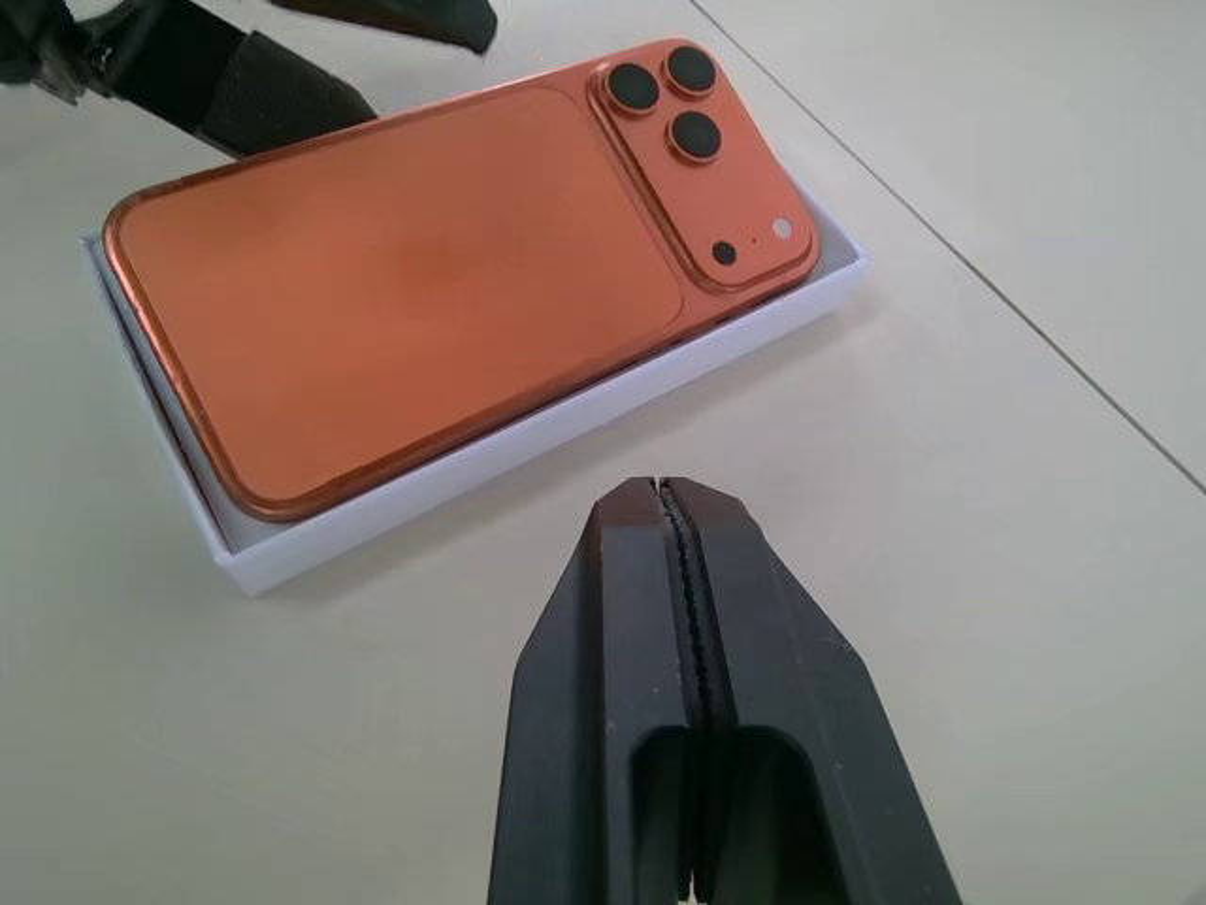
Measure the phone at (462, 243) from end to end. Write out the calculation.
Physical span ≈ 15.6 cm
Edges: (170, 380), (746, 110)
Span in pixels = √((746 − 170)² + (380 − 110)²) = 636 px
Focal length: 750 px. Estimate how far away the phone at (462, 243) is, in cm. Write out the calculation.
Distance from the camera = focal length × physical span / span in pixels = 750 × 15.6 / 636 = 18.4 cm
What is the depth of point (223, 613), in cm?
16.0
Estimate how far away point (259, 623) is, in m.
0.16
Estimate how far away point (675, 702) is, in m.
0.06
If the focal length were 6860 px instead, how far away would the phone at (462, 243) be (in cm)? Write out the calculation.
Distance from the camera = focal length × physical span / span in pixels = 6860 × 15.6 / 636 = 168.3 cm
